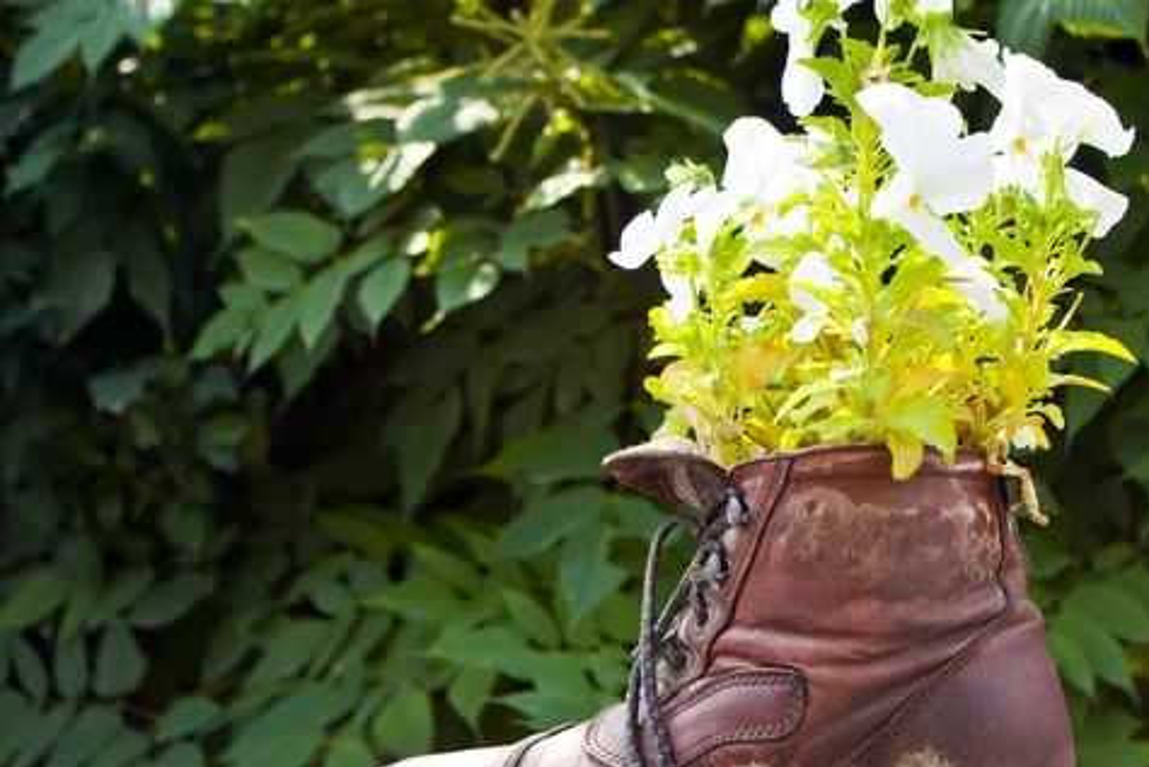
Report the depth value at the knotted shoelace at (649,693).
39.6 in
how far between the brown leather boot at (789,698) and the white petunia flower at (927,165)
8.4 in
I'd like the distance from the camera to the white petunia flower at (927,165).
36.8 in
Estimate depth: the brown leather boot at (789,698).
38.5 in
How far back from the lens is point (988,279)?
38.9 in
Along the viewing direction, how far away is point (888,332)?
38.4 in
